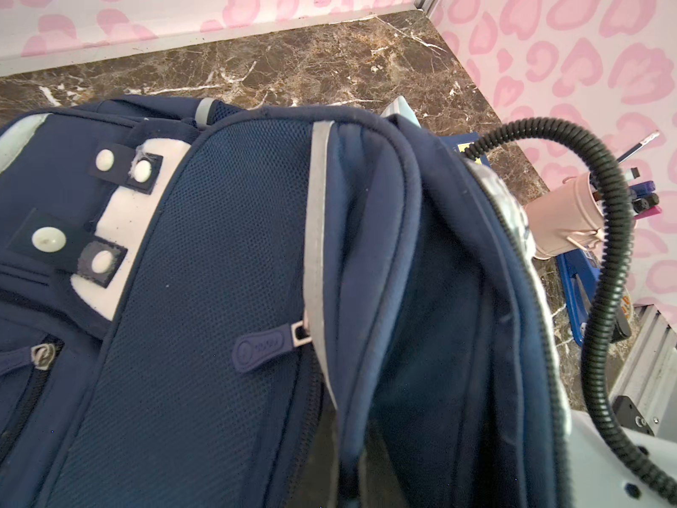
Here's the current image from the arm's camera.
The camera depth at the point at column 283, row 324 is 13 centimeters.
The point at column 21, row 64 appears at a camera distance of 31 centimeters.
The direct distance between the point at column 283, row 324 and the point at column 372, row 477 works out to 7 centimeters.
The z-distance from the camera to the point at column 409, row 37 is 54 centimeters.
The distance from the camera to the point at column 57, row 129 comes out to 21 centimeters.
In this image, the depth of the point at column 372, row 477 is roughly 6 centimeters.
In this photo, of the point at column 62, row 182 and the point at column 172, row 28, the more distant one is the point at column 172, row 28.
